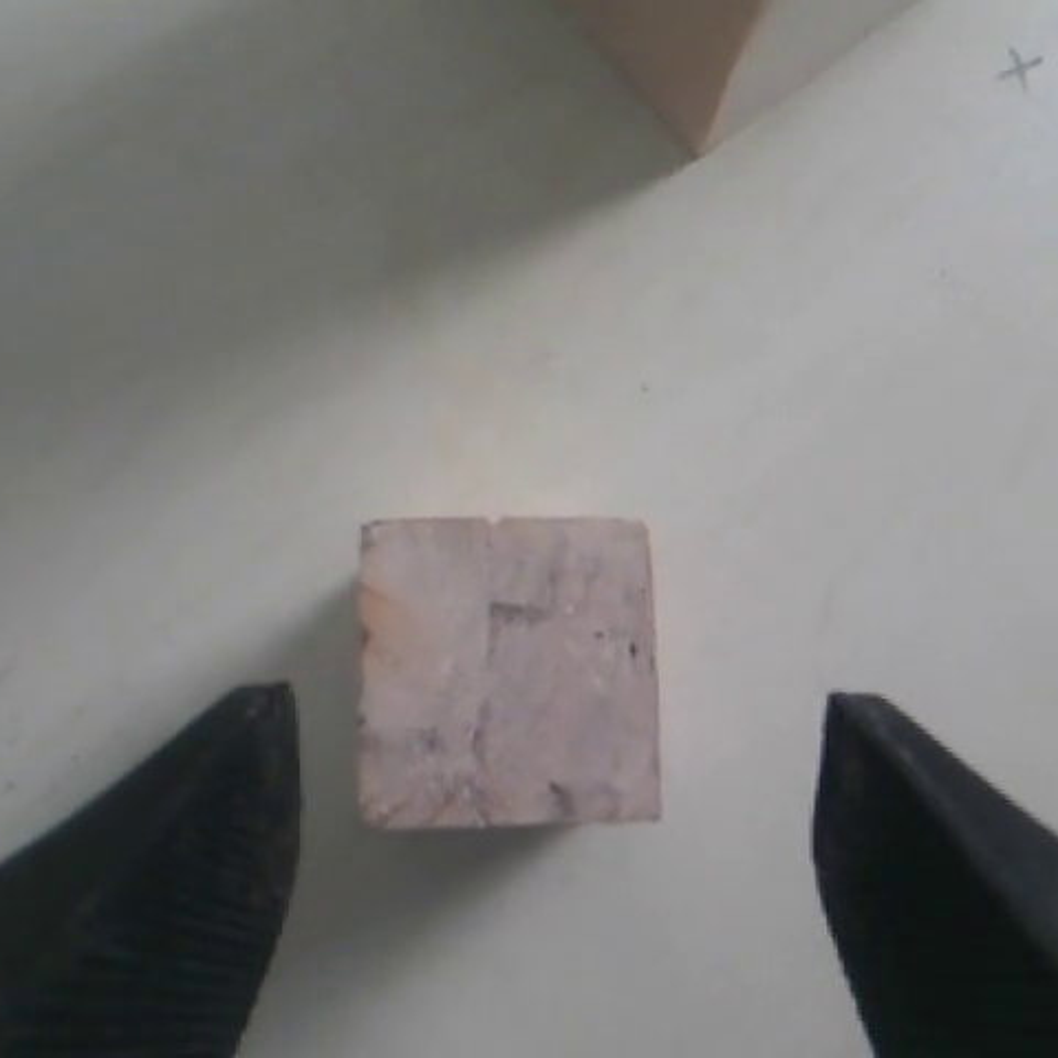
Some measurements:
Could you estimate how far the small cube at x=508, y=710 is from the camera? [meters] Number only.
0.14
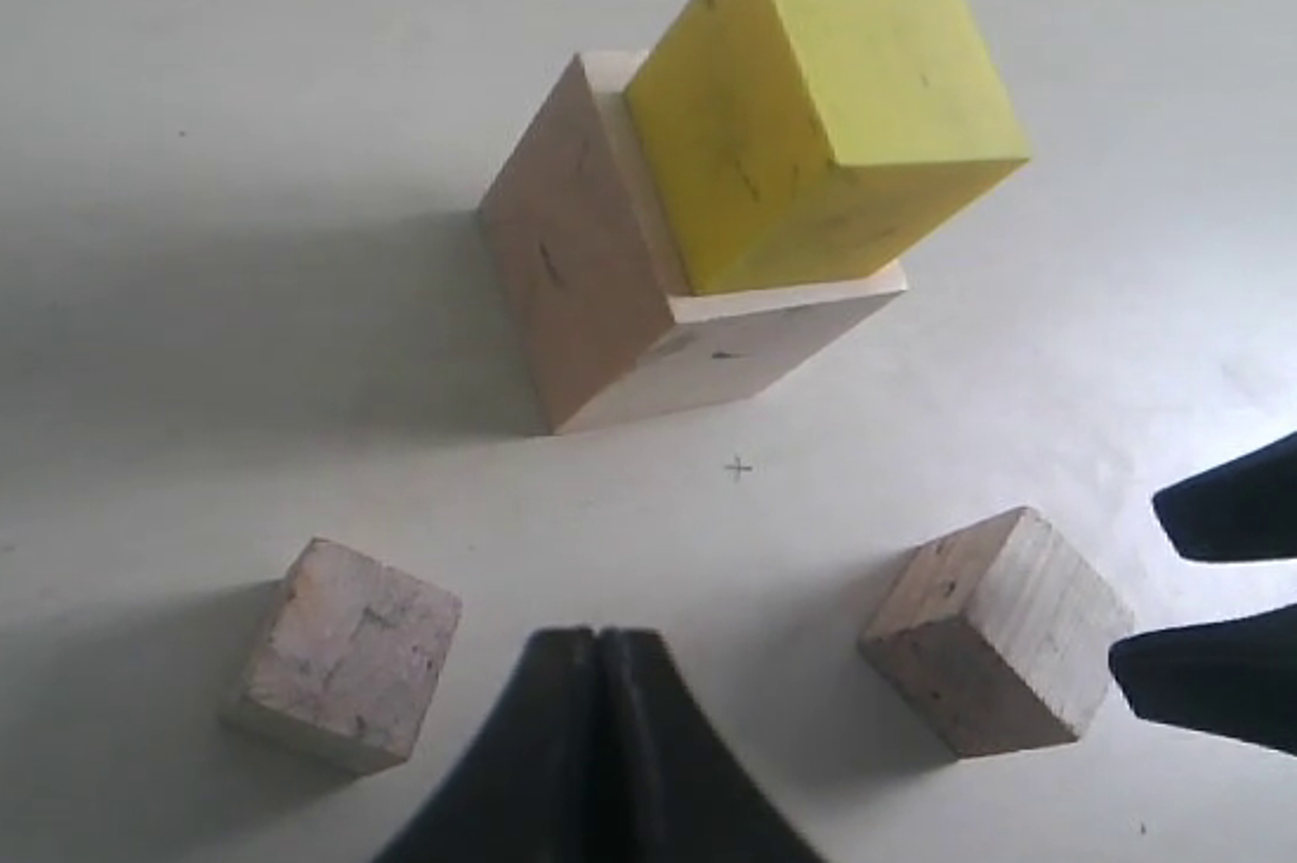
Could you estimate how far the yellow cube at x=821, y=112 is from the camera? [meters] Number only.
0.24
